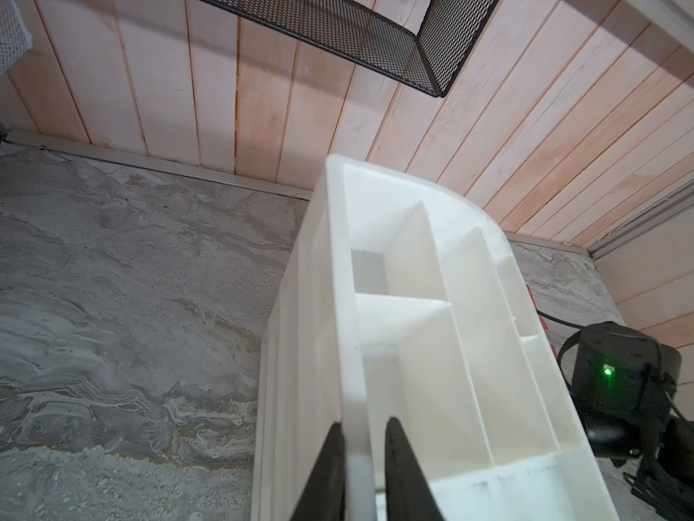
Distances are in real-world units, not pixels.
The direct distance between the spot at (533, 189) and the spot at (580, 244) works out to 30 cm.
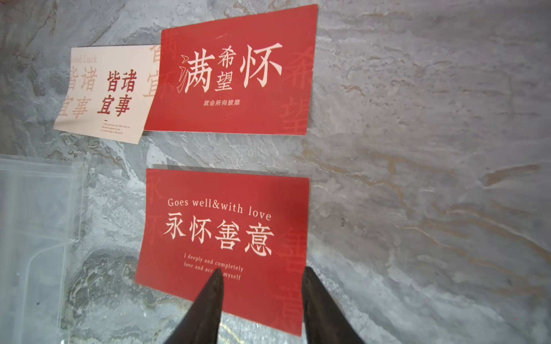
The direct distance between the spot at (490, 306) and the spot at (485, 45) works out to 13 cm.
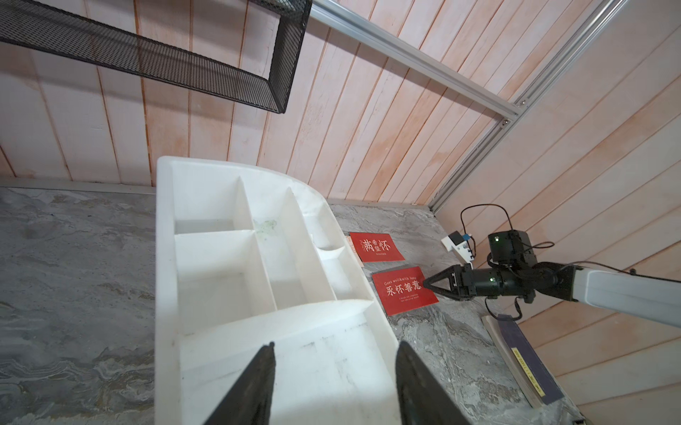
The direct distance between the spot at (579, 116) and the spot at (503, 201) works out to 26 cm.
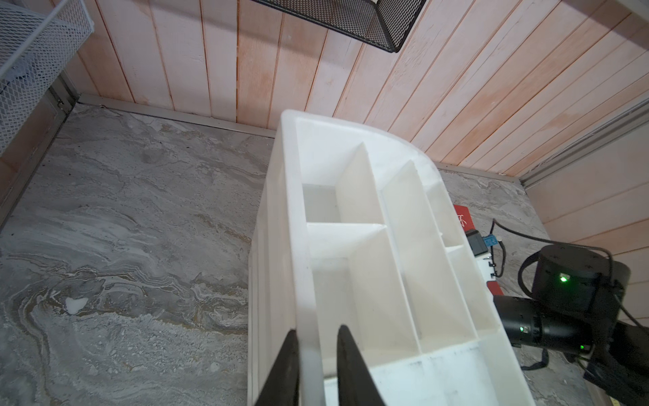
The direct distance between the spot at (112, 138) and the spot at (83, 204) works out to 12 cm.
